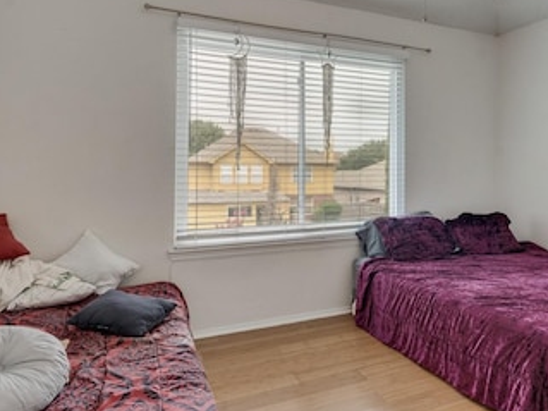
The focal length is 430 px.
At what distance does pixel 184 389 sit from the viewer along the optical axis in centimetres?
167

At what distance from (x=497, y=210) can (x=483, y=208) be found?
18 cm

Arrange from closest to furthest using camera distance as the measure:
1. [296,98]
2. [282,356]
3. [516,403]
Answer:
1. [516,403]
2. [282,356]
3. [296,98]

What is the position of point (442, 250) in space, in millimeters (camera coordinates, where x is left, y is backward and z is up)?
(-1390, -3365, -361)

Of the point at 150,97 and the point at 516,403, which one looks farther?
the point at 150,97

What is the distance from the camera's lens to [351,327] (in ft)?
10.8

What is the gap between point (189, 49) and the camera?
3166 millimetres

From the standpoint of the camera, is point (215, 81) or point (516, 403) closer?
point (516, 403)

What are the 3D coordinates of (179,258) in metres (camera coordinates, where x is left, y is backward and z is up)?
(0.60, -3.21, -0.35)

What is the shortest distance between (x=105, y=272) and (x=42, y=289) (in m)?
0.34

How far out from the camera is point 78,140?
9.91 ft

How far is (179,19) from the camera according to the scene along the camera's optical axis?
308 centimetres

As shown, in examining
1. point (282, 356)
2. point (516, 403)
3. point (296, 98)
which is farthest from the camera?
point (296, 98)

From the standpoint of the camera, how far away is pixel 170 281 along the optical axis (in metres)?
3.23

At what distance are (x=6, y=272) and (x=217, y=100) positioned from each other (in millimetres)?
1609

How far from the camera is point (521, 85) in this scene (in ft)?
12.2

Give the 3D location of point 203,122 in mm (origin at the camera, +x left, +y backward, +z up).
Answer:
(464, -3244, 604)

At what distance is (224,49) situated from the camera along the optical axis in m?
3.23

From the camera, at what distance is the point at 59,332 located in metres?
2.29

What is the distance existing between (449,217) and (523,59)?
1.67 m

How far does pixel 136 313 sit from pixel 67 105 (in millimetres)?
1482

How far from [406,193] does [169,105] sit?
2050mm
